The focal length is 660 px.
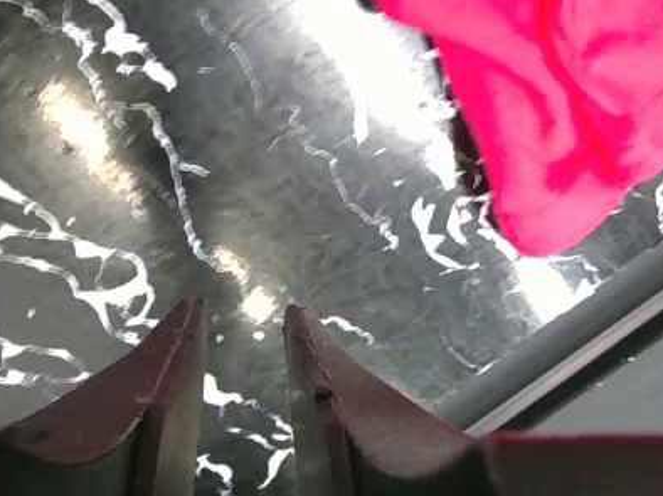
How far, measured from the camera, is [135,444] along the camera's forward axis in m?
0.07

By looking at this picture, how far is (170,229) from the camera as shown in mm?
229

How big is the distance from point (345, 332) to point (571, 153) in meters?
0.10

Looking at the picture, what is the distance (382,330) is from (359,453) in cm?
20.3

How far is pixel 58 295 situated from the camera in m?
0.23

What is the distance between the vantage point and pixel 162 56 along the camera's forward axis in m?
0.20

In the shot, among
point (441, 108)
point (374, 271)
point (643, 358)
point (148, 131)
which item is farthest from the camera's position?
point (643, 358)

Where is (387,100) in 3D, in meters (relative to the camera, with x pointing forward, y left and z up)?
(0.228, -0.019, 0.051)

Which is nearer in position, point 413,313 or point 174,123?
point 174,123

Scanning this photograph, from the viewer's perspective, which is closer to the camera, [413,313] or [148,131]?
[148,131]

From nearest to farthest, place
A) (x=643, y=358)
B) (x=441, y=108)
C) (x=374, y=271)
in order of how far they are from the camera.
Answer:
(x=441, y=108) → (x=374, y=271) → (x=643, y=358)

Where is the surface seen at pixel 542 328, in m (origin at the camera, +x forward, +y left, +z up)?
(0.288, -0.088, -0.034)

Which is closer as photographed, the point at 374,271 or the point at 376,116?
the point at 376,116

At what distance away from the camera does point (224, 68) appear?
0.690ft

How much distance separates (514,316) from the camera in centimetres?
28.2

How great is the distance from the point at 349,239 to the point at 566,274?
0.09 meters

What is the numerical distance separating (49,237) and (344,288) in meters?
0.11

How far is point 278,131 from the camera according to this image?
22.4 centimetres

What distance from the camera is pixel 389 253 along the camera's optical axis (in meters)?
0.25

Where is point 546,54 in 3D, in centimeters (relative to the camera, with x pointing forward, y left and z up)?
(21.7, -6.8, 6.2)

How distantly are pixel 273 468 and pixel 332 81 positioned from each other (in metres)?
0.17

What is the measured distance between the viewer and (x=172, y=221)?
0.747ft

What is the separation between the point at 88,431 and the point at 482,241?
20.9 centimetres
